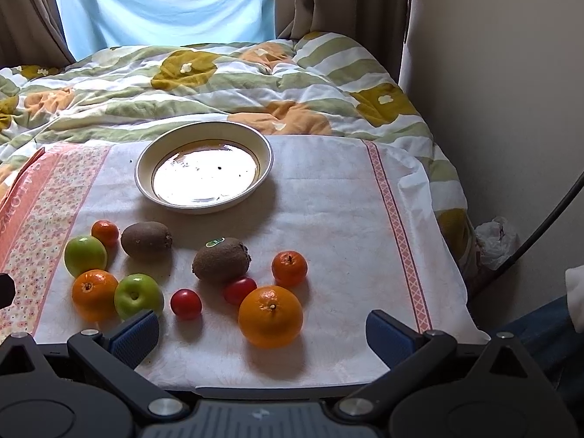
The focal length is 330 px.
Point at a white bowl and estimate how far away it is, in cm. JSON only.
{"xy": [210, 179], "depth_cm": 46.4}
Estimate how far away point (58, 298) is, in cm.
35.1
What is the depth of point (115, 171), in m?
0.496
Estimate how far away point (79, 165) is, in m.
0.513
